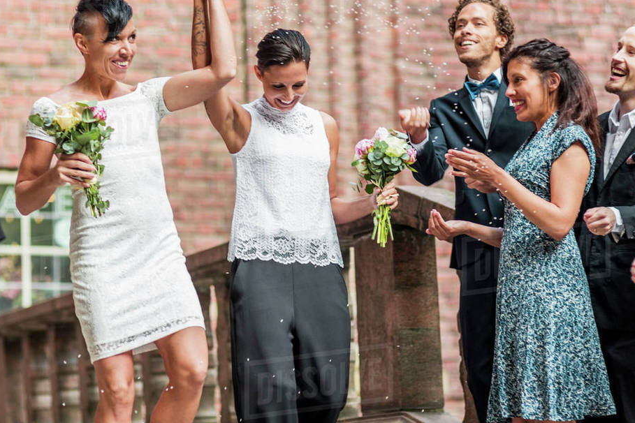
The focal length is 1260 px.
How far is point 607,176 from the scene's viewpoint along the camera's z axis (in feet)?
13.8

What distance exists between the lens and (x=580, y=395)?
392 cm

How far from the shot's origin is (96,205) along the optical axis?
384 centimetres

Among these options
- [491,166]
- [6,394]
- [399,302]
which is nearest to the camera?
[491,166]

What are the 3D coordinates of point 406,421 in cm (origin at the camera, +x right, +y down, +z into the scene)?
(39, 92, 549)

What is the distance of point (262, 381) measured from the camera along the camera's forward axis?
12.8 ft

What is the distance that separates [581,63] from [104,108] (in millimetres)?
6389

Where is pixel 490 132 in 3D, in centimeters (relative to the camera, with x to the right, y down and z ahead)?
(61, -28, 447)

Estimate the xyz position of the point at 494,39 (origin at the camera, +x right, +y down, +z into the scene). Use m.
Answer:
(0.64, -0.62, 4.53)

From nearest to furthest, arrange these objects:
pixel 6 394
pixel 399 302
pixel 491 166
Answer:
pixel 491 166
pixel 399 302
pixel 6 394

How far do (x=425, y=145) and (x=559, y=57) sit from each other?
1.96ft

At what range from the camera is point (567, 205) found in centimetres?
393

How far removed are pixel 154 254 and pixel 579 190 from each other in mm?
1352

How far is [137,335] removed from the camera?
12.7ft

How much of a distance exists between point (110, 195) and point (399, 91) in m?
5.41

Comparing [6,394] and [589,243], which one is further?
[6,394]

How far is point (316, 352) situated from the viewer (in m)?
4.03

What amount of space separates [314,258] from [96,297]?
0.72 meters

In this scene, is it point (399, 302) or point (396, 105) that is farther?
point (396, 105)

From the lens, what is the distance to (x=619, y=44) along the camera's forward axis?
4.36 meters

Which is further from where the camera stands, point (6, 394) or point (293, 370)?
point (6, 394)

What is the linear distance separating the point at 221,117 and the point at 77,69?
551cm

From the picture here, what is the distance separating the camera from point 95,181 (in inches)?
149
